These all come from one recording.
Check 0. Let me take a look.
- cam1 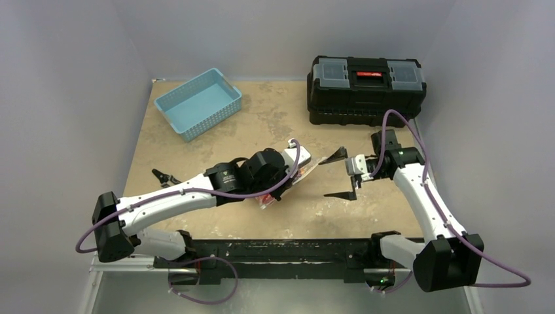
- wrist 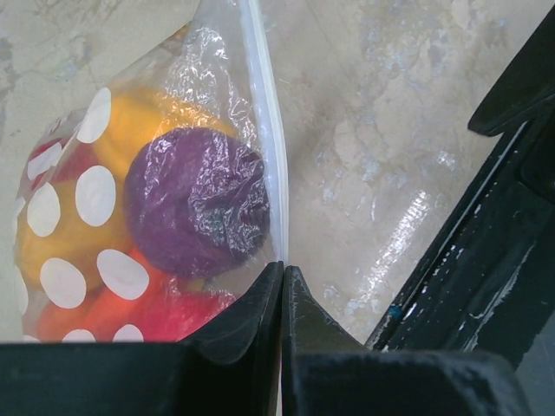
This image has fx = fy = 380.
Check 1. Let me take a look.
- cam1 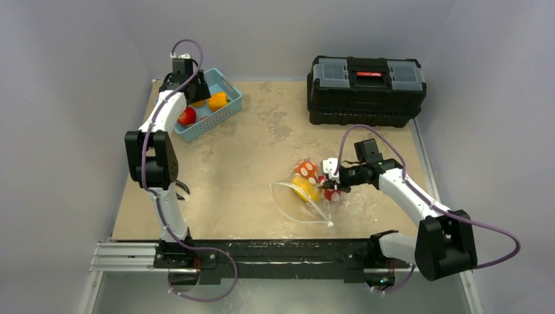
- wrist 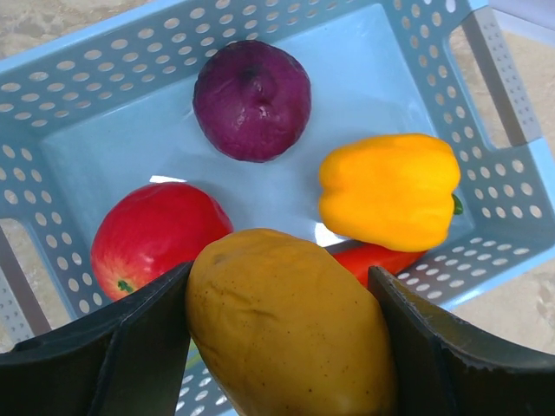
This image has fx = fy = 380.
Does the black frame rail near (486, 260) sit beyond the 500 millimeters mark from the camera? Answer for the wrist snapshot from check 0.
no
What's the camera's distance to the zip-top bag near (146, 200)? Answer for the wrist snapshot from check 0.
176 millimeters
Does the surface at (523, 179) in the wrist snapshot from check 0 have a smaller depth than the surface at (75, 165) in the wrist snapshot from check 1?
no
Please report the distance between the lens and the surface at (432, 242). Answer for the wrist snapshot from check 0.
335 millimeters
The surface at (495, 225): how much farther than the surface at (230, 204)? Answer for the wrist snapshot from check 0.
167 millimeters
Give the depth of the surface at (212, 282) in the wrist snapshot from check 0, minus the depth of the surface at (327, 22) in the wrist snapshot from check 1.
-99 millimeters
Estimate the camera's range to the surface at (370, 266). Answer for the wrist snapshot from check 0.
334 millimeters
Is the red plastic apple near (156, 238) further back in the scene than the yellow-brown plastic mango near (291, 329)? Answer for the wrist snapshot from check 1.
yes
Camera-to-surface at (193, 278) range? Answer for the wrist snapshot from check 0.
177 millimeters
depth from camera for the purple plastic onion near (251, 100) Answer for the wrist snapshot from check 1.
216 millimeters
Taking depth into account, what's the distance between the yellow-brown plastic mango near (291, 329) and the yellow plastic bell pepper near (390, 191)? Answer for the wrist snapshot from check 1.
140 millimeters
